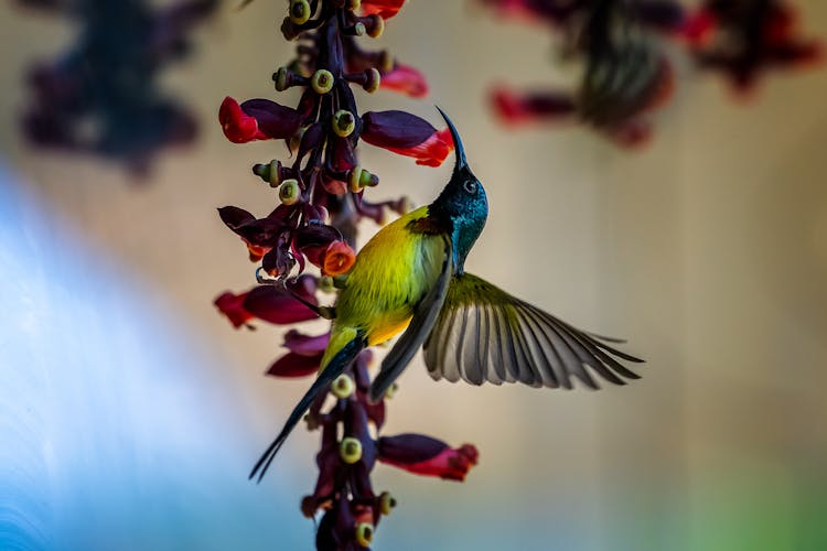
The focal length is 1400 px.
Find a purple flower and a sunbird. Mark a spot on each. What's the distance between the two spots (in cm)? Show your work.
Purple flower: at (270, 303), depth ~ 29.5 cm
Sunbird: at (448, 310), depth ~ 33.7 cm
Offset in the image plane ~ 3.9 cm
Depth offset = 33.7 - 29.5 = 4.2 cm
Distance = sqrt(offset in the image plane**2 + depth offset**2) = sqrt(3.9**2 + 4.2**2) = 5.7 cm
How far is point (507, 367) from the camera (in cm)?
32.8
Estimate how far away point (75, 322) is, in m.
0.424
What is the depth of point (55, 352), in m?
0.405
